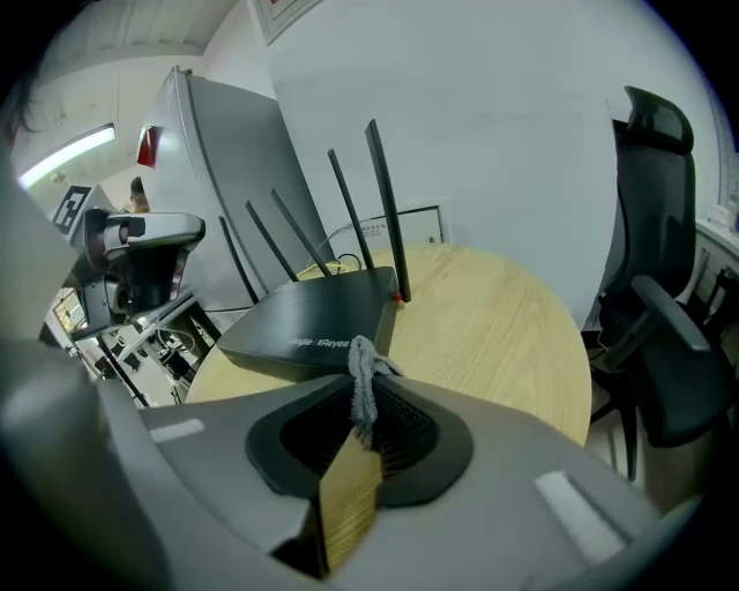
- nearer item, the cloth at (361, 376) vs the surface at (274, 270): cloth at (361, 376)
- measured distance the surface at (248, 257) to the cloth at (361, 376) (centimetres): 51.0
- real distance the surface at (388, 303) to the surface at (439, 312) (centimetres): 6.8
